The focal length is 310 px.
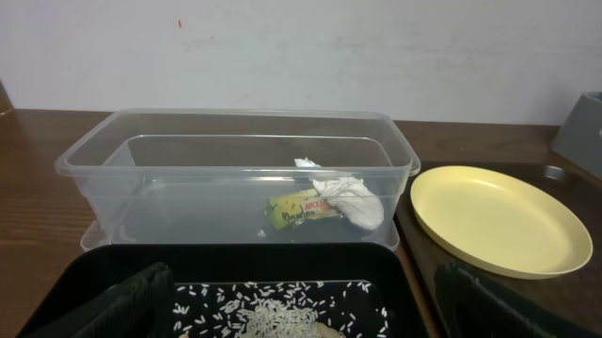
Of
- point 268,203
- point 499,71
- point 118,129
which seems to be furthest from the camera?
point 499,71

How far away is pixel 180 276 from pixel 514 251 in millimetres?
335

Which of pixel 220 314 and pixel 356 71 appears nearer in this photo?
pixel 220 314

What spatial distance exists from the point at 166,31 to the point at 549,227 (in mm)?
622

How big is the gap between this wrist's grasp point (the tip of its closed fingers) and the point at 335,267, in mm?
187

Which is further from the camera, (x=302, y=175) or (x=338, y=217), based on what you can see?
(x=338, y=217)

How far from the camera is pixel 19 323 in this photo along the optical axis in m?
0.238

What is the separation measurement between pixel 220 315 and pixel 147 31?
1.598 ft

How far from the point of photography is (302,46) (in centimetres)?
53.3

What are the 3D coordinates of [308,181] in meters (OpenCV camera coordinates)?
(0.005, 0.011, 0.269)

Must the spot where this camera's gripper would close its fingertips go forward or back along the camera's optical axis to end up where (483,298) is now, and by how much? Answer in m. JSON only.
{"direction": "back", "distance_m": 0.025}

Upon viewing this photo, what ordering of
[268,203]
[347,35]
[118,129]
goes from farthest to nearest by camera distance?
1. [347,35]
2. [118,129]
3. [268,203]

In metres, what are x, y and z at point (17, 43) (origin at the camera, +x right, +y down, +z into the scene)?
(-0.492, -0.217, 0.522)

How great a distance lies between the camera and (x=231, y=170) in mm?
256

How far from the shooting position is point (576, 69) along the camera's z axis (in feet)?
1.851

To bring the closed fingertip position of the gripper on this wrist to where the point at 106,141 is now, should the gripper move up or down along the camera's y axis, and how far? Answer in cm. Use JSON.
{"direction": "up", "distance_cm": 6.2}

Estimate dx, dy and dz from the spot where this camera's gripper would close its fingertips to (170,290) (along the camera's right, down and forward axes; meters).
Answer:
(-0.041, 0.005, 0.001)

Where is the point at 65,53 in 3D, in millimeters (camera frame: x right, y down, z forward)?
(-418, -205, 530)

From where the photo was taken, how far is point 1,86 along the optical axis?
558 mm

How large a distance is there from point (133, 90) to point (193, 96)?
11.1 cm

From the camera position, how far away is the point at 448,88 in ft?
1.900

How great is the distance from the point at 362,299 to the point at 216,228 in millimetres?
150

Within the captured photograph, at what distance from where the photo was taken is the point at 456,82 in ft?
1.880

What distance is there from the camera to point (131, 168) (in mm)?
248

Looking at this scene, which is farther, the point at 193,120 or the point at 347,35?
the point at 347,35

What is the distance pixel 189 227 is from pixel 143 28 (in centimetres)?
40.1

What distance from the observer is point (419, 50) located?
0.541 metres
